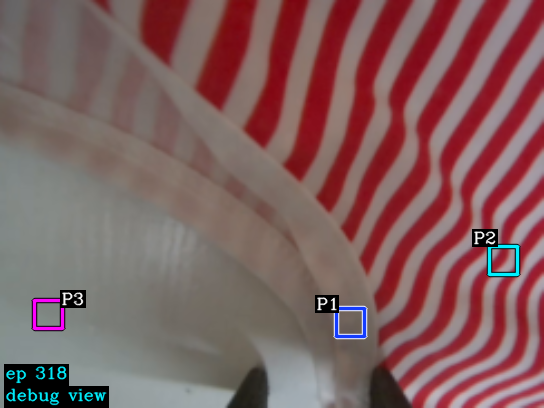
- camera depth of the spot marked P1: 3 inches
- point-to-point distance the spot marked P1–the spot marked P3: 3 inches
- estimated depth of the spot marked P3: 4 inches
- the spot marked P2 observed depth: 3 inches
